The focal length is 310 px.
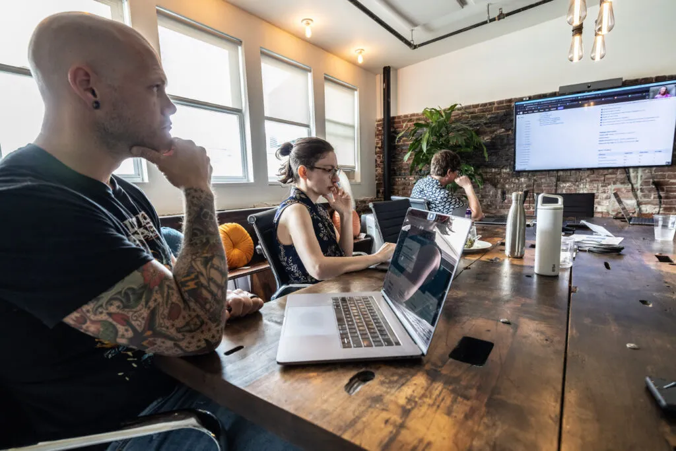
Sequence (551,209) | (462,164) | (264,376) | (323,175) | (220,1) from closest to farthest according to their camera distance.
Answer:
(264,376)
(551,209)
(323,175)
(220,1)
(462,164)

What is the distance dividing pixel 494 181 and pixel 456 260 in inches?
169

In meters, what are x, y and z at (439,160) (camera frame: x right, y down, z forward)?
(1.02, -0.64, 3.07)

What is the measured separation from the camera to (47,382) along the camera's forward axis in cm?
63

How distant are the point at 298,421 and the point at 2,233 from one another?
2.01ft

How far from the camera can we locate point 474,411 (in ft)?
1.52

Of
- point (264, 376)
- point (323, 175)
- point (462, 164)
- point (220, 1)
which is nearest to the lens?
point (264, 376)

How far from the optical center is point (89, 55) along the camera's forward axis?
0.69 meters

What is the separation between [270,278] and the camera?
2961mm

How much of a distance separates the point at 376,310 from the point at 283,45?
13.2ft

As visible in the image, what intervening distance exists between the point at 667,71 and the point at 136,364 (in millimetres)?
5204

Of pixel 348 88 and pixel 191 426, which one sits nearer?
pixel 191 426

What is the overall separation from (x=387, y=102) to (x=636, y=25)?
3045mm

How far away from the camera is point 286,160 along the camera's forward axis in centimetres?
166

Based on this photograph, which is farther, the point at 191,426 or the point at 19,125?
the point at 19,125

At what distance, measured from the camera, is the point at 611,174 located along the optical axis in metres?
3.70

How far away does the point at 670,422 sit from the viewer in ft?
1.42

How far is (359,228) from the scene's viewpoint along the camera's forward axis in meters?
3.90

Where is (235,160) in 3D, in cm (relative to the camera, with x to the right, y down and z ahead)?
(-120, -76, 360)

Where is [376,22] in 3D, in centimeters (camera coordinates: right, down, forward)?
(46, -243, 369)

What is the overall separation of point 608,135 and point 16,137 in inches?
225

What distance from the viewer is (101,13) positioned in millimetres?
2586

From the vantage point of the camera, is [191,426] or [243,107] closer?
[191,426]
